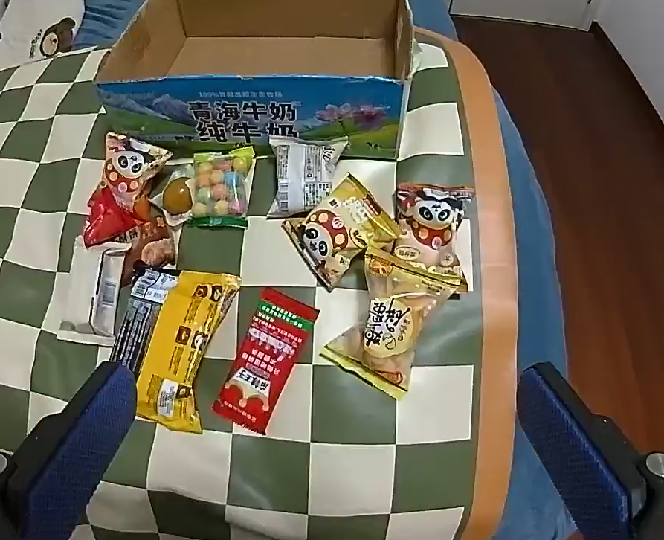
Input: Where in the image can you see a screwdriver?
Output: I can't spot any screwdriver.
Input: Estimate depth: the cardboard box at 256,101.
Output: 42.3 centimeters
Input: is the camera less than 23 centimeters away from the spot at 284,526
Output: no
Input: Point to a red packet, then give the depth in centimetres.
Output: 265,361, 43.0 centimeters
